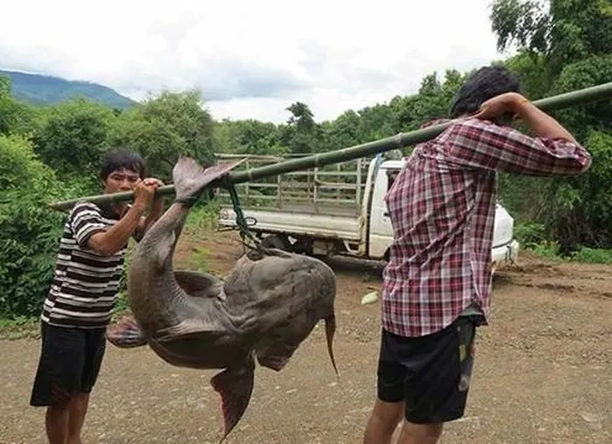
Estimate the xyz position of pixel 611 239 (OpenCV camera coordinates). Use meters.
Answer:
(6.56, 0.37, 14.38)

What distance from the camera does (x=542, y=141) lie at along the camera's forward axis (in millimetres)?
2141

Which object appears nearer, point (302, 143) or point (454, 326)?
point (454, 326)

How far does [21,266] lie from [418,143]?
6.80 meters

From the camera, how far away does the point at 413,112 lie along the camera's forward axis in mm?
22562

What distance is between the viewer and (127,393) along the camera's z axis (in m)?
5.29

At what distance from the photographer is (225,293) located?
2.21 metres

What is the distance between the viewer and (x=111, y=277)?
126 inches

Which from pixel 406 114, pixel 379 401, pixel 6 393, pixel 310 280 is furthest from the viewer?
pixel 406 114

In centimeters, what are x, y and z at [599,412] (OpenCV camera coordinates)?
(209, 135, 477)

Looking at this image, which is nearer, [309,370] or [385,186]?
[309,370]

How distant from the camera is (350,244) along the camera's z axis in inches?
392

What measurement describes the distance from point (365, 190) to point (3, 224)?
4893 mm

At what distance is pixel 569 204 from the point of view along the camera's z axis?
13.4 metres

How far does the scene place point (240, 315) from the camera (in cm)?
214

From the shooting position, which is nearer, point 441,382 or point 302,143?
point 441,382

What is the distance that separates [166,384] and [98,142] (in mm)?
20970

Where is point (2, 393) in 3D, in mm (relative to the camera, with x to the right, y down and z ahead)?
(-2446, 1383, 5391)

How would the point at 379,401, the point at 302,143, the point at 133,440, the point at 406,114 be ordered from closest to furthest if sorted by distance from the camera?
the point at 379,401 → the point at 133,440 → the point at 406,114 → the point at 302,143

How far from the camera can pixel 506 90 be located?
227 cm

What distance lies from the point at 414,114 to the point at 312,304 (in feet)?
68.6

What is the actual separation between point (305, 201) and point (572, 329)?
4.91m

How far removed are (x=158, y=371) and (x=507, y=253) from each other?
18.8ft
